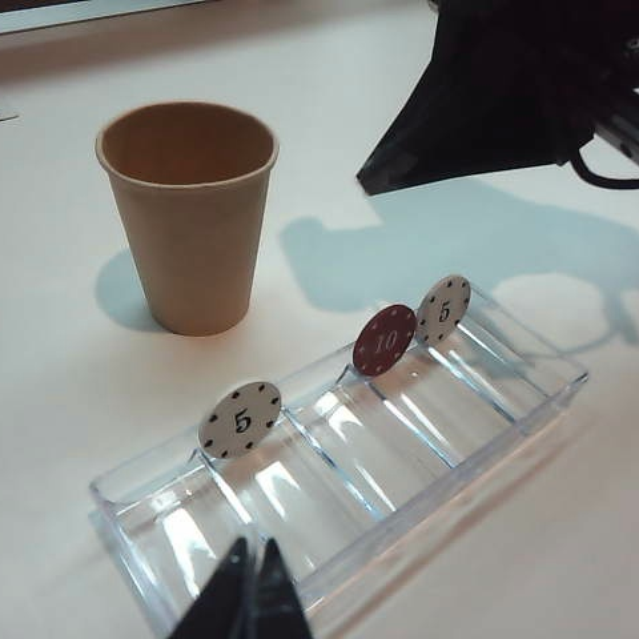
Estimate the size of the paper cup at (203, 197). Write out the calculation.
Actual size ≈ 10.6 cm
Endpoints: (171, 103), (244, 316)
Size in pixels = sqrt((244 - 171)^2 + (316 - 103)^2) = 225 px
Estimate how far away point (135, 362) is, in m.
0.285
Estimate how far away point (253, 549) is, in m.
0.225
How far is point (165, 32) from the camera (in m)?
0.568
